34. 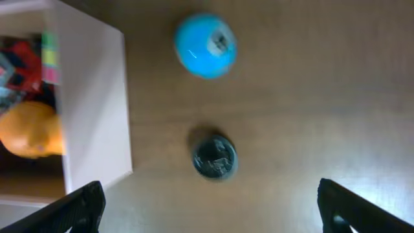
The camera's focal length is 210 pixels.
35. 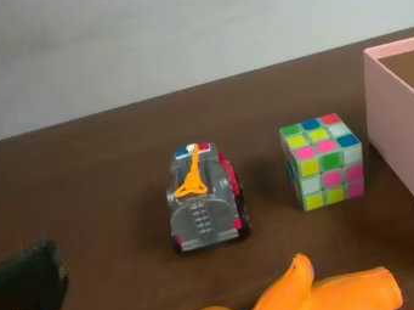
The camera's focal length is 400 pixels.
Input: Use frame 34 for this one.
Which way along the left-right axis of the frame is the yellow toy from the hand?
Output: Left.
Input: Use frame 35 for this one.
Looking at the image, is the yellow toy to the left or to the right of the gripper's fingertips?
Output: Right.
